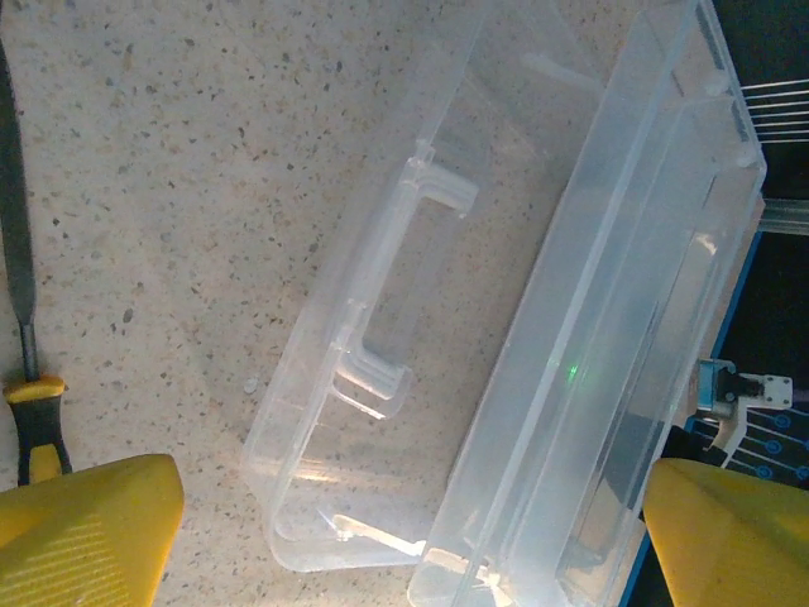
After a 90-degree counterclockwise rotation of the image, is the yellow-and-black handle seen at (32, 430) positioned above or below the moulded carrying handle seen at (381, 318)?
Answer:
below
When rendering a z-buffer whose values increase with distance from the camera, which has the larger value, the yellow-and-black handle seen at (32, 430) or the moulded carrying handle seen at (381, 318)?
Answer:
the moulded carrying handle
If this photo were flipped left to right, would the yellow-and-black handle seen at (32, 430) appear to the right or left of the moulded carrying handle seen at (381, 318)?
Answer:
right
With view-space z negative in front of the camera, would the yellow-and-black handle seen at (32, 430) or the moulded carrying handle seen at (381, 318) have a z of smaller magnitude? Answer the yellow-and-black handle seen at (32, 430) or the moulded carrying handle seen at (381, 318).
Answer:
the yellow-and-black handle
